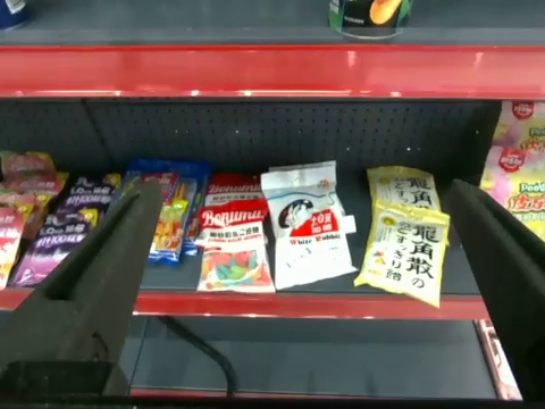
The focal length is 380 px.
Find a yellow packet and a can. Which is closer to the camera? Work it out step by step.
Yellow packet: at (408, 233), depth ~ 66.2 cm
Can: at (365, 18), depth ~ 28.9 cm
Comparison: 28.9 < 66.2
Answer: can
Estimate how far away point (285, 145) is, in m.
0.756
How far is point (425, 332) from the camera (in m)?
0.966
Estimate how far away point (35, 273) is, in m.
0.639
